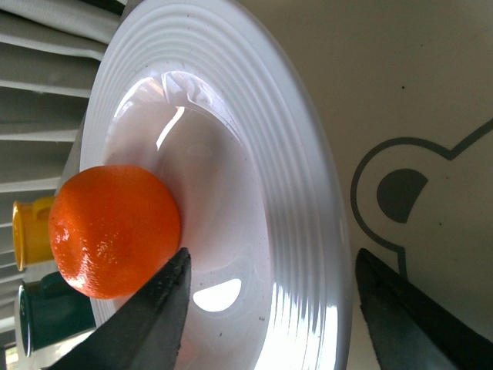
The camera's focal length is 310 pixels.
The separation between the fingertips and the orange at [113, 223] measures 8 centimeters.
